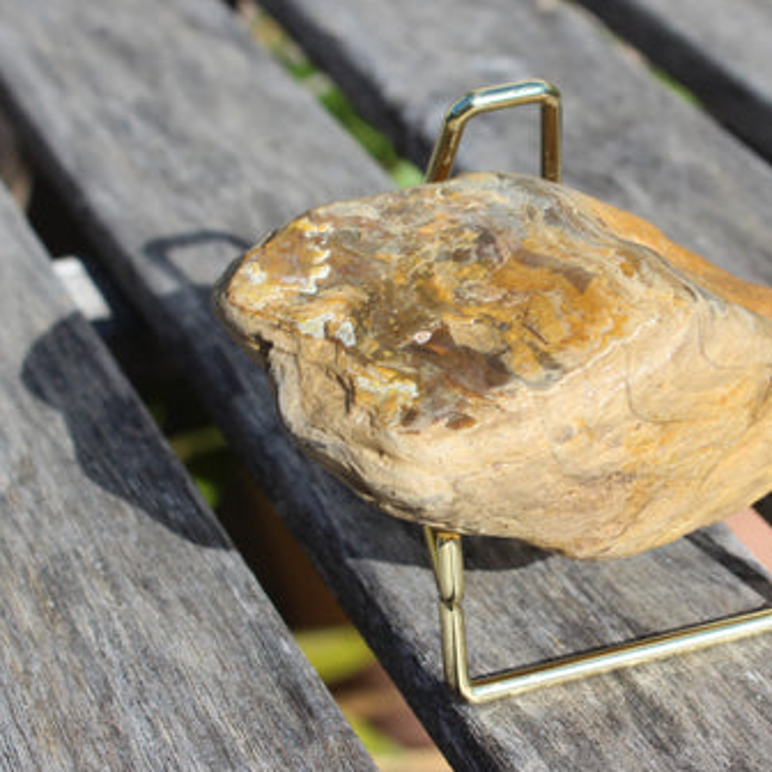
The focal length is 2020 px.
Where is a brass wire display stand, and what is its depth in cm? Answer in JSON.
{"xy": [637, 646], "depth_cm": 33.1}
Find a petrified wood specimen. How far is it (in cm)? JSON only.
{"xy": [538, 364], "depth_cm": 30.4}
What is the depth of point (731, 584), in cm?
35.2
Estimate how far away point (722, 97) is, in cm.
48.8
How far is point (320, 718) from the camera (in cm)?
32.4
